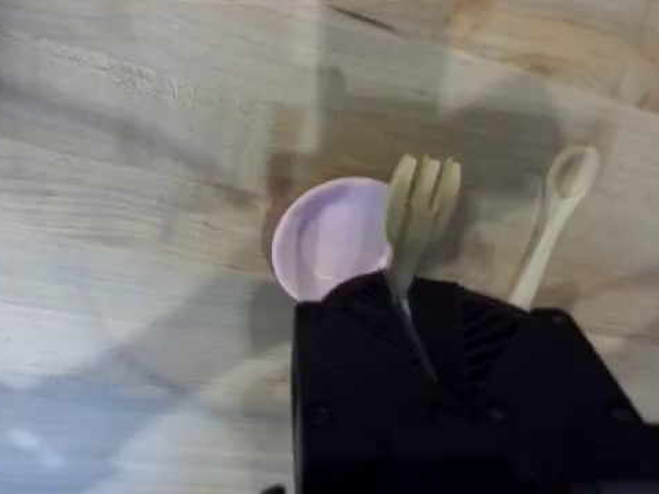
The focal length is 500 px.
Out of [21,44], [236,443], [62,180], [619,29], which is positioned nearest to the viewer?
[21,44]

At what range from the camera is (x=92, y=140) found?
0.221m

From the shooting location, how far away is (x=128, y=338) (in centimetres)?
27.5

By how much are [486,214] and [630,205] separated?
0.087m

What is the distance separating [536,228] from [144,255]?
0.713 ft

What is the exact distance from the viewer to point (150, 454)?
322 mm

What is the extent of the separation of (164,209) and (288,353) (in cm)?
11.8

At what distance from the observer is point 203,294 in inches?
10.69

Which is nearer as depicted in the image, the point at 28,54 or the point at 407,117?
the point at 28,54

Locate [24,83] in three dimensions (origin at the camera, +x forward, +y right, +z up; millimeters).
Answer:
(204, -131, 70)

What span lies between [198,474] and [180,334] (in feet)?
0.402

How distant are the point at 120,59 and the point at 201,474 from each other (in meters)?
0.272

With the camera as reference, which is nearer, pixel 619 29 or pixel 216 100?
pixel 216 100

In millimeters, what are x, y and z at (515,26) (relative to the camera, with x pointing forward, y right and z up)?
(240, 85, 101)

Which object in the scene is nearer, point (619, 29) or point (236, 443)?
point (619, 29)

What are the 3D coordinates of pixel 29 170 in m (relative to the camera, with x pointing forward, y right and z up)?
(0.221, -0.139, 0.035)

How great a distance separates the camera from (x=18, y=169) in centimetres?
22.0

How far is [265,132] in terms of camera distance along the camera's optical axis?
0.237 meters

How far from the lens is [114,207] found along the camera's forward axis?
9.38 inches

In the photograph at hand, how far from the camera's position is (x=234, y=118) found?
9.09 inches

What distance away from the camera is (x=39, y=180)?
0.224 metres

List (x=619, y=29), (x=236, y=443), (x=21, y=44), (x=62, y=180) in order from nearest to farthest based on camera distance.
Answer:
(x=21, y=44) → (x=62, y=180) → (x=619, y=29) → (x=236, y=443)

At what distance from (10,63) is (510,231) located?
0.861 feet
